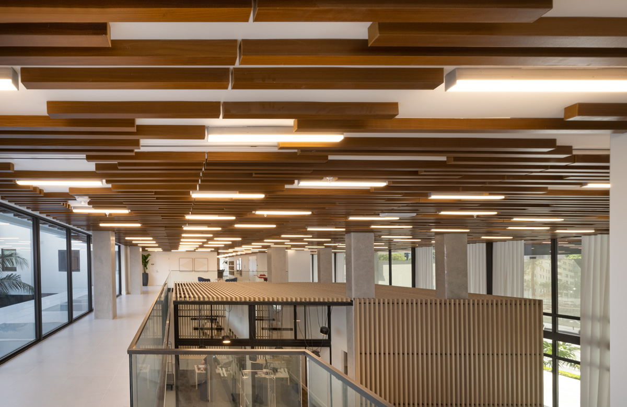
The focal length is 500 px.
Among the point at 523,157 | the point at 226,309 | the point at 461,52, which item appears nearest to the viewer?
the point at 461,52

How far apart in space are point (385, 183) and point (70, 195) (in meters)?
3.93

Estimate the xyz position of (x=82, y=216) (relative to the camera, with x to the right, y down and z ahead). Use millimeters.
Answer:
(-4190, 242, 9133)

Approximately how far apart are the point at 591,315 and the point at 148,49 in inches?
599

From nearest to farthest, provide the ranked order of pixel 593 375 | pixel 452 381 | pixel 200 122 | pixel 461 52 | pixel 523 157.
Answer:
pixel 461 52 → pixel 200 122 → pixel 523 157 → pixel 452 381 → pixel 593 375

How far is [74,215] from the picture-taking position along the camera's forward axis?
8.88 m

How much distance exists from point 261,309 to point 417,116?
14745mm

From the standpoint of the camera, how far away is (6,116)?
2918 millimetres

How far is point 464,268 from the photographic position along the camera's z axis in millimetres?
11859

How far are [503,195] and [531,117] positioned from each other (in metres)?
3.18

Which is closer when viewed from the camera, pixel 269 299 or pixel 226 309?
pixel 269 299

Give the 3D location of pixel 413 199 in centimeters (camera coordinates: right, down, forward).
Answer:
(126, -5, 634)

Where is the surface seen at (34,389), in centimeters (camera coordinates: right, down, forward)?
(-358, 239, 645)

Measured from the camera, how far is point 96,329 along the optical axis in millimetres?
11539

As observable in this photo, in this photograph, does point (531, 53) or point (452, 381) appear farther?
point (452, 381)

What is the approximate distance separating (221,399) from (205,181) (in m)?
2.16

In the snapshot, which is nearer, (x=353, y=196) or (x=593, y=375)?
(x=353, y=196)

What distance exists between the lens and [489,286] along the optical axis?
60.8 ft

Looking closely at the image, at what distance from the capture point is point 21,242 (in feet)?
28.9

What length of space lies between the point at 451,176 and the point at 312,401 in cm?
246

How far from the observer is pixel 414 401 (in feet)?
37.4

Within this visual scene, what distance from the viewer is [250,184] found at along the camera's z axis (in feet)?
16.6

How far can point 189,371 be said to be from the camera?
4969 mm
